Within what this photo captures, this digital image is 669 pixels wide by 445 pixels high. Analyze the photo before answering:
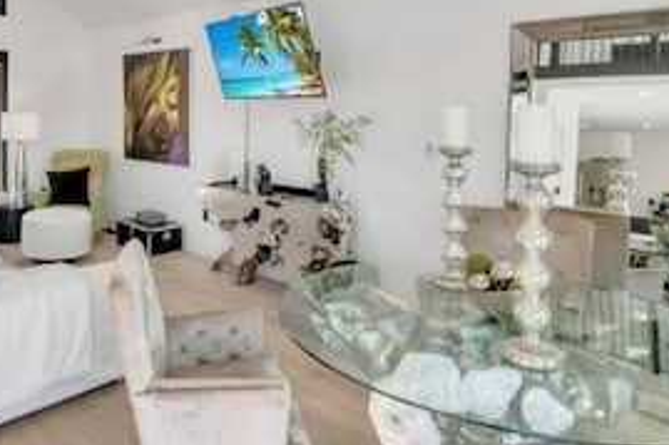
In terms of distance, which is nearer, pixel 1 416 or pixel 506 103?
pixel 1 416

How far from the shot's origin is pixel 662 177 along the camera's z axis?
11.3 feet

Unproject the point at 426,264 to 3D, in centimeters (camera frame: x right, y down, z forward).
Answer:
(55, 22, 431)

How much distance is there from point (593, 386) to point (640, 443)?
12.1 inches

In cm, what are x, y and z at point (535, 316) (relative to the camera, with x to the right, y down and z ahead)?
(63, 27, 225)

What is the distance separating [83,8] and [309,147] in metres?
3.34

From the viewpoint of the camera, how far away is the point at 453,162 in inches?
106

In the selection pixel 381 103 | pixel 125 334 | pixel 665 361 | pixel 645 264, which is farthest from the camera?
pixel 381 103

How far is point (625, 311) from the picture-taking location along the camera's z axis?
280 centimetres

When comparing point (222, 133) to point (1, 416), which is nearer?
point (1, 416)

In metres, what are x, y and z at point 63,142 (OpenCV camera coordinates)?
(-3.22, -0.94, 6.49)

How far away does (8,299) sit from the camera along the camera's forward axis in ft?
8.05

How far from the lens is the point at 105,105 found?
6420mm

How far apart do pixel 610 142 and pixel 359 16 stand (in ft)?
5.98

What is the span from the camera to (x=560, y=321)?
2.63m

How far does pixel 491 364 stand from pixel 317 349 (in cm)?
56

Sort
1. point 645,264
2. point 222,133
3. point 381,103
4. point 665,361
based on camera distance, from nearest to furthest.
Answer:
1. point 665,361
2. point 645,264
3. point 381,103
4. point 222,133

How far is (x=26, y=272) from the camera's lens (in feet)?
8.93

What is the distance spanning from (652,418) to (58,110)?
245 inches

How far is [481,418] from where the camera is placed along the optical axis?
187 centimetres

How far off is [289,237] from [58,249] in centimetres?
213

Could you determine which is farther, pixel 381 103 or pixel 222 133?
pixel 222 133

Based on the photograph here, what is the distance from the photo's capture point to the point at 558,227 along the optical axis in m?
3.15
